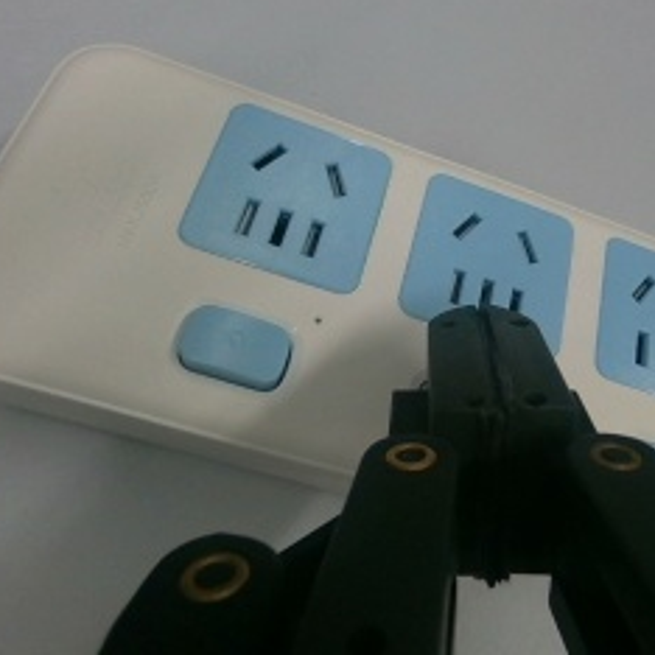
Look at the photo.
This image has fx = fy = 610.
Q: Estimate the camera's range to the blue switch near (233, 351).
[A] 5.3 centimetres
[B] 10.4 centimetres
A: B
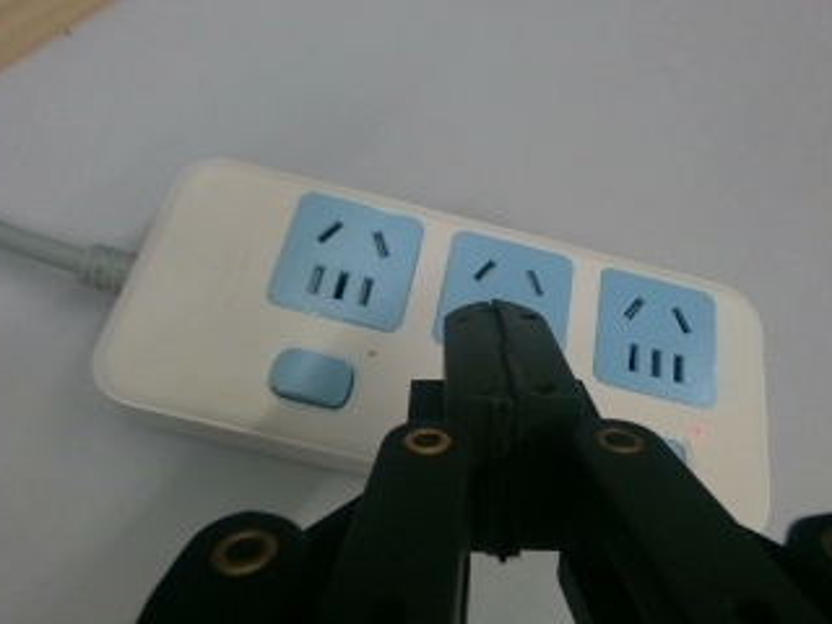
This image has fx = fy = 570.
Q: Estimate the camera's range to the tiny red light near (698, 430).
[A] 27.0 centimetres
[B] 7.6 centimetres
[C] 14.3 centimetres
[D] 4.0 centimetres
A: C
